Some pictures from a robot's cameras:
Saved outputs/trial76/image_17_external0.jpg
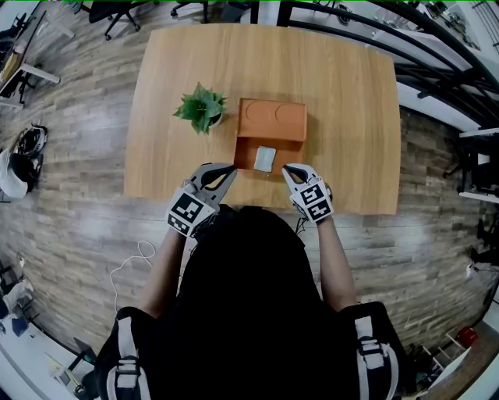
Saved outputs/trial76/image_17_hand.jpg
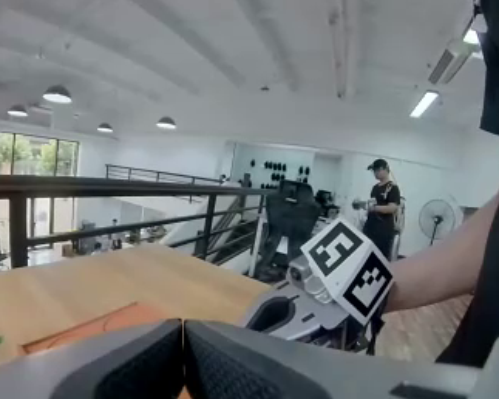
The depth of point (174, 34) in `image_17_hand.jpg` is 3.6m.
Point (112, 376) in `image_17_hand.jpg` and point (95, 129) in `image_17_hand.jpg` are 7.3m apart.
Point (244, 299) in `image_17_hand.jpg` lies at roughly 0.7m from the camera.
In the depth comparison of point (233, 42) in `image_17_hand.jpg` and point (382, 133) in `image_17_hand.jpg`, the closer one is point (233, 42) in `image_17_hand.jpg`.
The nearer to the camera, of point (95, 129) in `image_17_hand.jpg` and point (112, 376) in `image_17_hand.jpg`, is point (112, 376) in `image_17_hand.jpg`.
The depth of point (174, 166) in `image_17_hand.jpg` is 6.1m.
